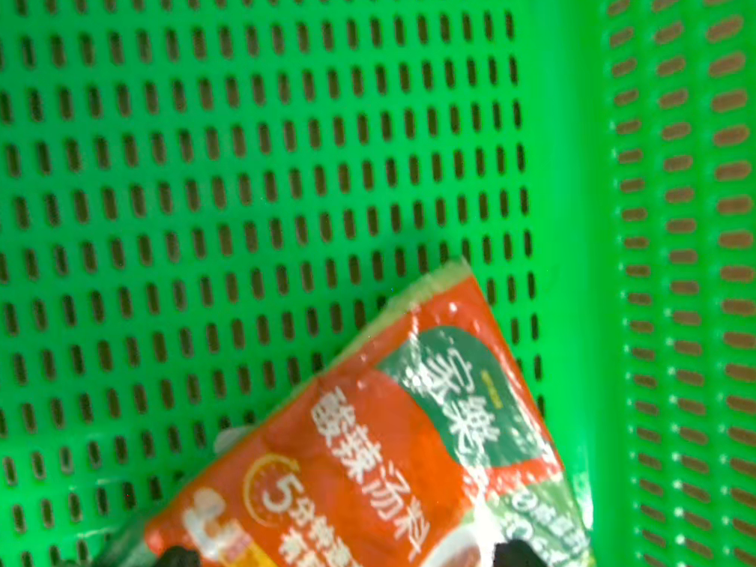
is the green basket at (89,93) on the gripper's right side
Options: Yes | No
No
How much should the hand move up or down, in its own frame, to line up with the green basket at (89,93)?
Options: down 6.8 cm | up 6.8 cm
up 6.8 cm
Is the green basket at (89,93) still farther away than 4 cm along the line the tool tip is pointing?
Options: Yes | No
Yes
